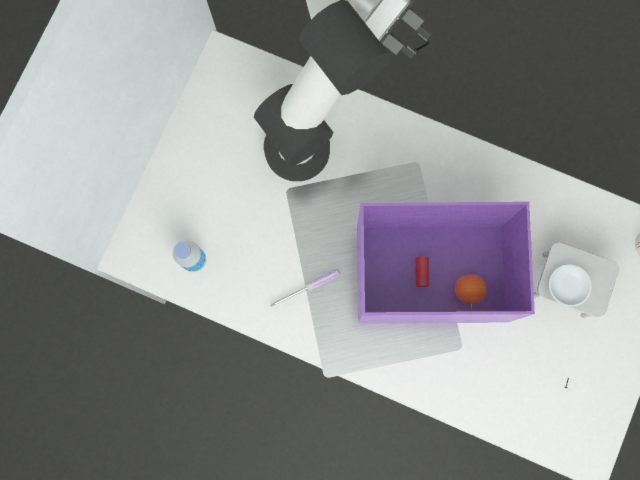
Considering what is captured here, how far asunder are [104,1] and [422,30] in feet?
2.154

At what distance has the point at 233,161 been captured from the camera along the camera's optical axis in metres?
1.695

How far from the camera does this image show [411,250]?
1654mm

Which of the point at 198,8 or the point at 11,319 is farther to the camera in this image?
the point at 11,319

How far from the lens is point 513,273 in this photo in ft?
5.098

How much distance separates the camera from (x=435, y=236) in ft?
5.440

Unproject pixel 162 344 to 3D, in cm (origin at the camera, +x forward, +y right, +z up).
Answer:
(233.0, -45.1, -29.9)

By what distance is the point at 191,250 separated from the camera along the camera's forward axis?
5.076ft

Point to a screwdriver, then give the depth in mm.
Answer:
(312, 284), 1633 mm

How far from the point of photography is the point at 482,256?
5.412 feet

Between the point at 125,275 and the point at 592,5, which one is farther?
the point at 592,5

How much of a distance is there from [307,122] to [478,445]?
4.009 feet

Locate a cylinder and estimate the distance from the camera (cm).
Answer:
[422, 271], 161.9 cm

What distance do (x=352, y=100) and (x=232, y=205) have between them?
1.102ft

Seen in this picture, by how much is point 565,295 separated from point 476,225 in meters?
0.226

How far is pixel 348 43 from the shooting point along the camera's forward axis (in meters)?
1.288

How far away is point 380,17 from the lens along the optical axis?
62.56 inches

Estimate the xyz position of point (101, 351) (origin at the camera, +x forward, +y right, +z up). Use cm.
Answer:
(232.9, -62.6, -31.9)
